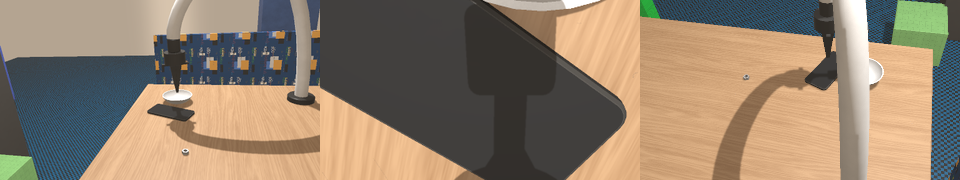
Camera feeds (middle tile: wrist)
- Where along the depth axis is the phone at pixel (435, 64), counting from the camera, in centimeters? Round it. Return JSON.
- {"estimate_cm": 16}
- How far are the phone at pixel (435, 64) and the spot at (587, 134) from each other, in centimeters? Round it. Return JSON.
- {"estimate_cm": 8}
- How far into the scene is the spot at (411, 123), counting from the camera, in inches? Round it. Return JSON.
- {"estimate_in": 7}
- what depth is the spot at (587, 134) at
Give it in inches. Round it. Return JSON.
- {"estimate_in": 7}
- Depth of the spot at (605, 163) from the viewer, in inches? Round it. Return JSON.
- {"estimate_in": 8}
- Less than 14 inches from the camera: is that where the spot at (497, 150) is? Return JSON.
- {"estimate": true}
